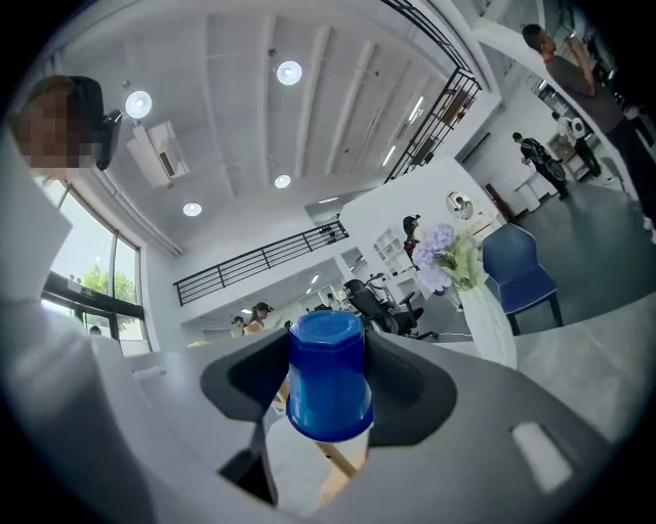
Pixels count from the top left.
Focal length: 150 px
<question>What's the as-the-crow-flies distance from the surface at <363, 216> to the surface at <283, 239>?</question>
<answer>approximately 2.74m</answer>
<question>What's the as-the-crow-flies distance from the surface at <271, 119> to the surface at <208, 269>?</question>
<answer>approximately 5.10m</answer>
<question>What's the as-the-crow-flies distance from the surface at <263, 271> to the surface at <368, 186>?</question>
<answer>approximately 6.27m</answer>
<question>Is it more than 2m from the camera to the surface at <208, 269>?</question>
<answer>yes</answer>
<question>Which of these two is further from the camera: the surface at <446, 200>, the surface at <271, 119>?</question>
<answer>the surface at <271, 119></answer>
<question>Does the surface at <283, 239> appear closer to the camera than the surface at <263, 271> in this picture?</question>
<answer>no</answer>
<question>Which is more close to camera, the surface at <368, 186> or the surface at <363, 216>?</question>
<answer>the surface at <363, 216></answer>
